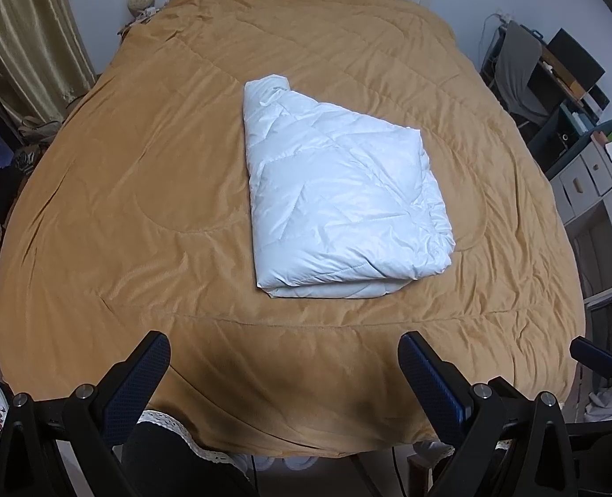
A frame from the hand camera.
Q1. Please report the distance between the lens and the white puffy quilted garment at (343,196).
A1. Approximately 35.7 centimeters.

Q2. Please report the distance between the lens and the orange-brown bed cover at (157,169).
A2. Approximately 46.2 centimeters.

Q3. Please report the distance between the lens and the surface at (481,220).
A3. Approximately 51.7 centimeters.

Q4. Please report the distance between the lens and the surface at (363,53).
A4. Approximately 75.2 centimeters.

Q5. Please report the distance between the lens and the surface at (174,371).
A5. Approximately 31.7 centimeters.

Q6. Please report the distance between the lens and the surface at (140,221).
A6. Approximately 41.3 centimeters.

Q7. Work out how far the surface at (311,357) is from the camera's viewpoint.
A7. The surface at (311,357) sits about 35.9 centimeters away.

